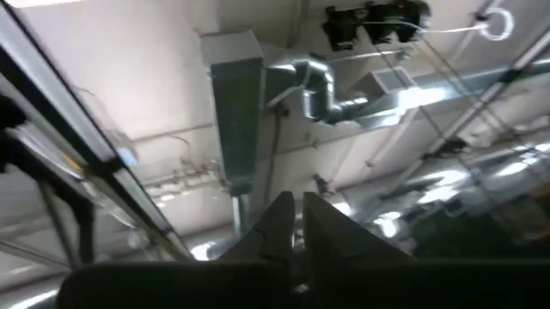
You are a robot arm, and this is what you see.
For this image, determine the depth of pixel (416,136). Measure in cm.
~431.3 centimetres
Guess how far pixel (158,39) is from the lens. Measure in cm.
~178.9 centimetres
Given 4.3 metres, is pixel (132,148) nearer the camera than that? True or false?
true
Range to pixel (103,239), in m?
~3.974 metres
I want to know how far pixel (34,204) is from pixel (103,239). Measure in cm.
~141.8 centimetres
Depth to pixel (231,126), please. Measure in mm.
~2201 millimetres
